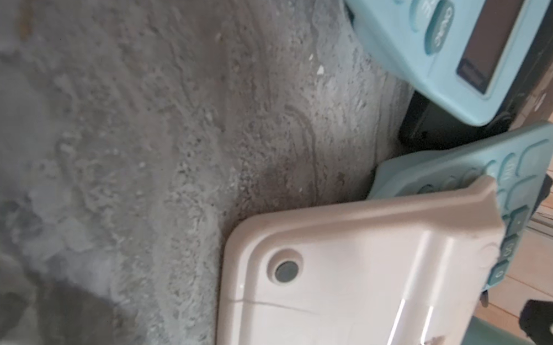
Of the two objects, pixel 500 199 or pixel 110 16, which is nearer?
pixel 110 16

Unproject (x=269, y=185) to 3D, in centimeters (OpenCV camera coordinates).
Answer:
(-0.2, 0.4, 12.5)

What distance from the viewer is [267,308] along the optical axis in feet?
0.39

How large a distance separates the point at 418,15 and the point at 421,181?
0.240 feet

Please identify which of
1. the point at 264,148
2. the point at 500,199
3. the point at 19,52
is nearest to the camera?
the point at 19,52

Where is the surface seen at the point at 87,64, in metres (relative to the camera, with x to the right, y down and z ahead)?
(-0.036, -0.019, 0.073)

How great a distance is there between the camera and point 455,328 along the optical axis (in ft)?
0.51

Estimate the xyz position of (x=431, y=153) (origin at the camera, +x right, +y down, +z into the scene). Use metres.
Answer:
(0.076, -0.008, 0.180)

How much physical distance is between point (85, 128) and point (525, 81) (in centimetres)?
21.0

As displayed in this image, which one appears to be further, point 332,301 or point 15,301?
point 332,301

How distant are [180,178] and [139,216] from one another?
0.01 meters

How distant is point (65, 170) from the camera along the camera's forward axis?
7.5 centimetres

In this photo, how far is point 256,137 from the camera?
114mm

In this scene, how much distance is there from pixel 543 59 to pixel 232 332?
0.669 ft

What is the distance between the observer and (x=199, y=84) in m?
0.09

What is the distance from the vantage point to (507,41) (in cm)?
14.8

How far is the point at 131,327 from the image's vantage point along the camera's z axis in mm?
99

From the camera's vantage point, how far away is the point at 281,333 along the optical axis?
12.4 centimetres

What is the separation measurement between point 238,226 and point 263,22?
0.183ft

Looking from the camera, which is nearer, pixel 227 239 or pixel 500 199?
pixel 227 239

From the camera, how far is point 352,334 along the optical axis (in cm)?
13.9

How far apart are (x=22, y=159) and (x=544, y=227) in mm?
969

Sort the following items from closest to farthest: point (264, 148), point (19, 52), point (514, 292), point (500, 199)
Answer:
point (19, 52)
point (264, 148)
point (500, 199)
point (514, 292)
